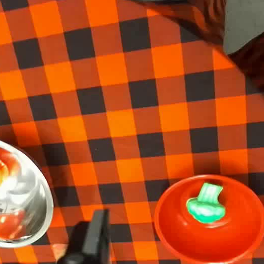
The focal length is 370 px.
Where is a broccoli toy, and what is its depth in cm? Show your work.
Location: (206, 203)
Edges: (195, 219), (221, 192)
Size in the image = √((221 - 195)² + (219 - 192)²) = 37 px
Physical size ≈ 5.6 cm
Depth = focal length · physical size / size in the image = 370 · 5.6 / 37 = 56.0 cm
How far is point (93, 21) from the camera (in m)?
0.503
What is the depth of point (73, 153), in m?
0.606
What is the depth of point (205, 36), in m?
0.508
